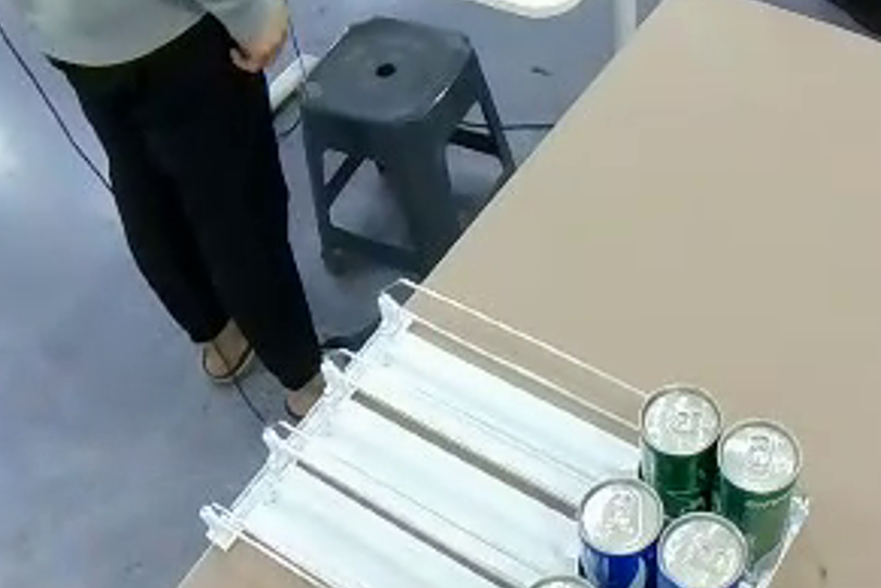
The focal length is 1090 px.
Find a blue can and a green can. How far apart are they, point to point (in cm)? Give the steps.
Blue can: pixel (700, 556), depth ≈ 62.2 cm
Green can: pixel (761, 459), depth ≈ 65.1 cm
Difference in the image plane ≈ 6.9 cm
Depth difference = 65.1 - 62.2 = 2.9 cm
Total distance = √(difference in the image plane² + depth difference²) = √(6.9² + 2.9²) = 7.5 cm
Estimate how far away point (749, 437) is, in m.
0.66
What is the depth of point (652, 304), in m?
0.89
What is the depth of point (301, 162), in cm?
230.2
